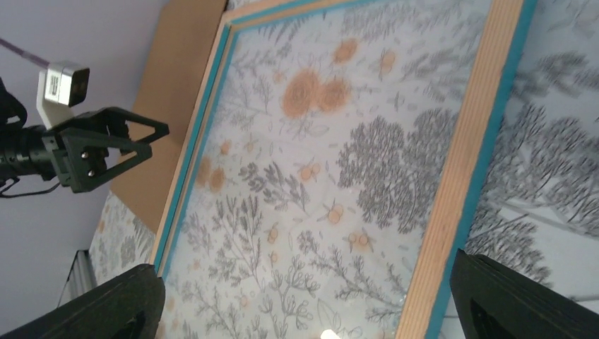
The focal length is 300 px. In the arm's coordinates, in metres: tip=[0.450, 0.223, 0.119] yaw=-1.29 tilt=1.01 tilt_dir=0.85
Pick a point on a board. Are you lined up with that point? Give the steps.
Board: pixel (354, 93)
Spot straight below the gripper: (424, 281)
Gap right in the picture ≈ -0.038 m
Gap up in the picture ≈ 0.138 m
Picture right, in the arm's axes = (cos(yaw), sin(yaw)) = (cos(-1.29), sin(-1.29)) = (0.277, -0.961)
Picture up, in the arm's axes = (-sin(yaw), cos(yaw)) = (0.961, 0.277)
Move = gap right × picture right + gap up × picture up = -0.038 × (0.277, -0.961) + 0.138 × (0.961, 0.277) = (0.122, 0.075) m
Target = tip + move = (0.450, 0.223) + (0.122, 0.075) = (0.572, 0.298) m
Distance to move = √(0.122² + 0.075²) = 0.143 m
Lined up (within 0.02 m)? 0.143 ≥ 0.02, so no
